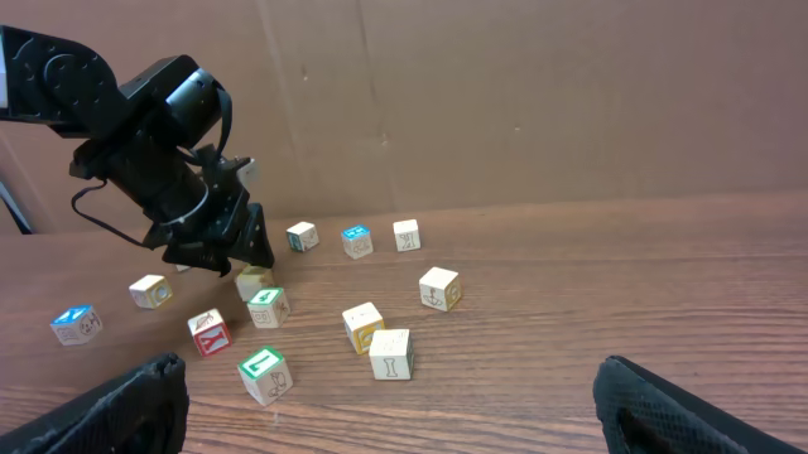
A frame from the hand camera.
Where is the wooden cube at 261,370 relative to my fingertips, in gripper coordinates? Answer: In gripper coordinates, the offset from the fingertips to the wooden cube at 261,370 is 11.3 cm to the left, 17.2 cm down and 17.8 cm forward.
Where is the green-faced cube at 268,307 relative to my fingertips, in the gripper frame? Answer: Measured from the fingertips in the end effector's frame, the green-faced cube at 268,307 lies 13.7 cm to the left, 17.8 cm down and 27.2 cm forward.
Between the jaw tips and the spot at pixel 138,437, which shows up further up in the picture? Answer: The jaw tips are further up in the picture.
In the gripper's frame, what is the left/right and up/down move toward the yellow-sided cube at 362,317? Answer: Go 3.6 cm to the left and 16.0 cm down.
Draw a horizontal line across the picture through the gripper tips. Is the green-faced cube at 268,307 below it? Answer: No.
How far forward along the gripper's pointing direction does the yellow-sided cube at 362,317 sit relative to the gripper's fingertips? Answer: Estimated 23.3 cm.
